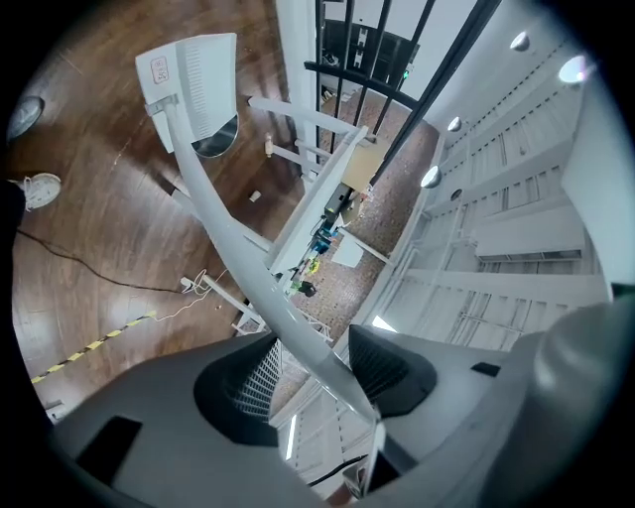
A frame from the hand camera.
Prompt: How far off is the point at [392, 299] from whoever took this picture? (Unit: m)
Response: 3.5 m

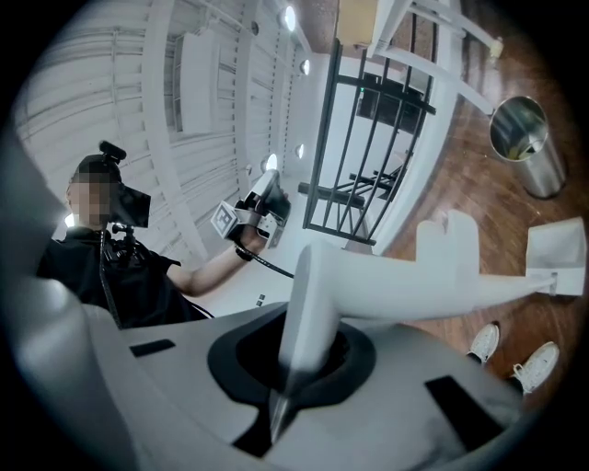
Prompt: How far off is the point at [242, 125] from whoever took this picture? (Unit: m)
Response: 2.4 m

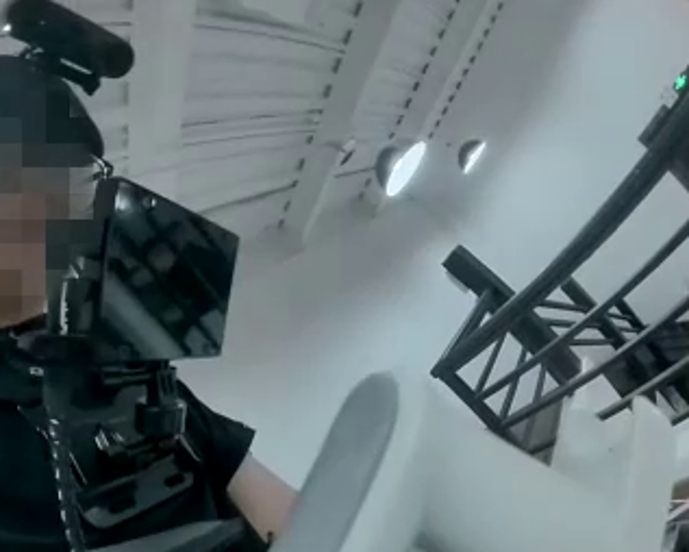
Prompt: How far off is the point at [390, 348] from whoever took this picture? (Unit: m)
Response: 3.4 m

